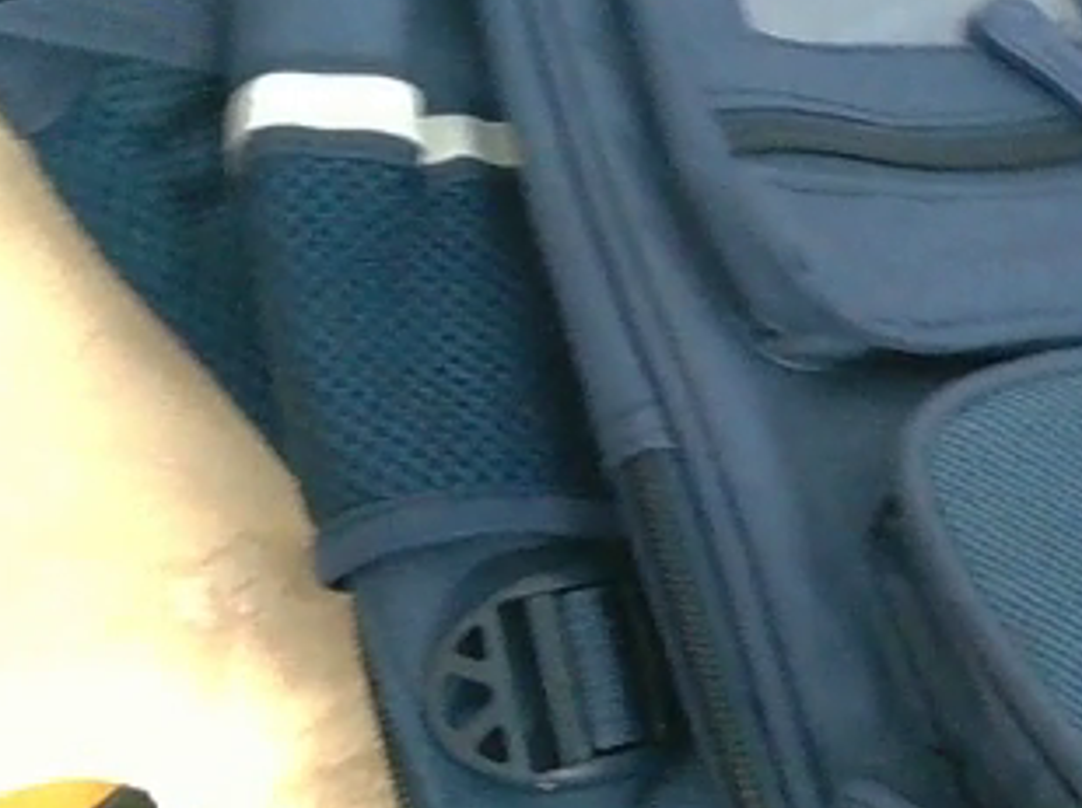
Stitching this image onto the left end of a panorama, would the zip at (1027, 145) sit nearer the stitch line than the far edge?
yes

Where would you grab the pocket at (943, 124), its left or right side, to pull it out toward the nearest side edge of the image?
right

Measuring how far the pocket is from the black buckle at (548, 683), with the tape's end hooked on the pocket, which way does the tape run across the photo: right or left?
left

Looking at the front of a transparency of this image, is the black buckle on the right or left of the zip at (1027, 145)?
left

